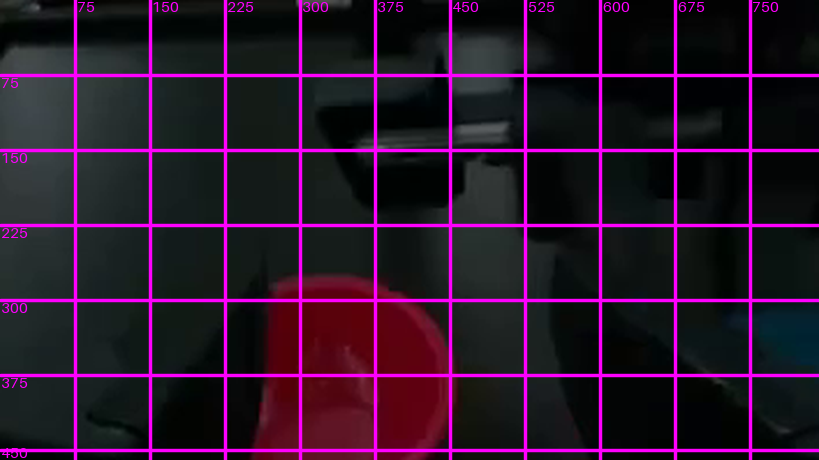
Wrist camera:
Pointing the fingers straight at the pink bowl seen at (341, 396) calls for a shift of 0.02 m left and 0.18 m down.
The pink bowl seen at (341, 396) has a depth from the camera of 0.36 m.
